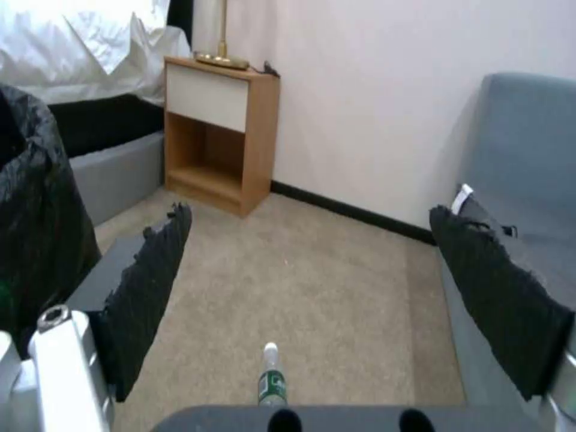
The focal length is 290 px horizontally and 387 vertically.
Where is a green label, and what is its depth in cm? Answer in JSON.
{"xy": [270, 384], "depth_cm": 56.9}
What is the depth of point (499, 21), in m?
1.068
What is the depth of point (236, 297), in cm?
84.8
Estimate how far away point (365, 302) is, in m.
0.930
